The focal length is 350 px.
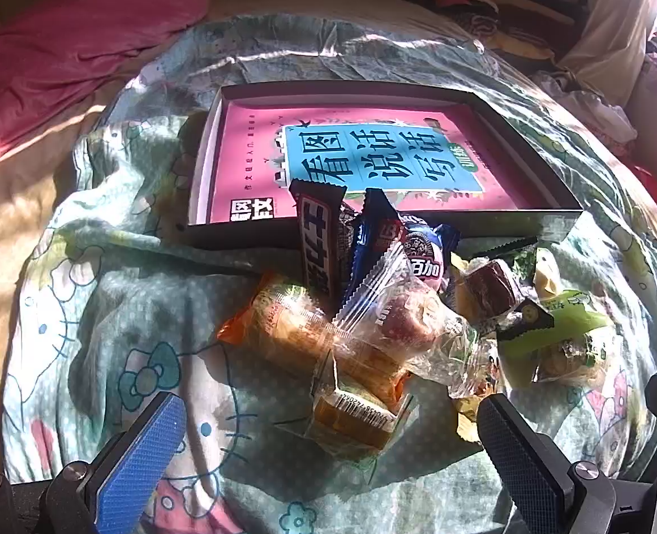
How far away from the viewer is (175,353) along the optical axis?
16.7 centimetres

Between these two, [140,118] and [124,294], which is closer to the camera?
[124,294]

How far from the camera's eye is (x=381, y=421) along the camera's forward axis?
0.453ft

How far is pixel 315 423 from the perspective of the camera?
0.461 feet

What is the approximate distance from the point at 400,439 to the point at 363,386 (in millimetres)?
38

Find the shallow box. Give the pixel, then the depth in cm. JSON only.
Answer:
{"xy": [528, 222], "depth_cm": 23.1}

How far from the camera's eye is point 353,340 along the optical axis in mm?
157

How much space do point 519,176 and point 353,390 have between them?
0.278 m

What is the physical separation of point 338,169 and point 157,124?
0.646 feet

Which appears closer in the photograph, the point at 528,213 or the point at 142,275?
the point at 142,275

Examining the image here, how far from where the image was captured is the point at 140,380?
159mm

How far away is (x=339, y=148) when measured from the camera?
0.306 metres

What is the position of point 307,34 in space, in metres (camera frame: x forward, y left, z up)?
(0.541, 0.040, 0.431)

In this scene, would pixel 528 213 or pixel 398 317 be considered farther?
pixel 528 213

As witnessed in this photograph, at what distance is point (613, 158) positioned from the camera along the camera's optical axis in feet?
1.357

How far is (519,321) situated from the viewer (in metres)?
0.182

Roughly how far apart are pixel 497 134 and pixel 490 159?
54 mm

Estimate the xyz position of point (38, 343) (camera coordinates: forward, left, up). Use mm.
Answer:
(161, 184, -43)
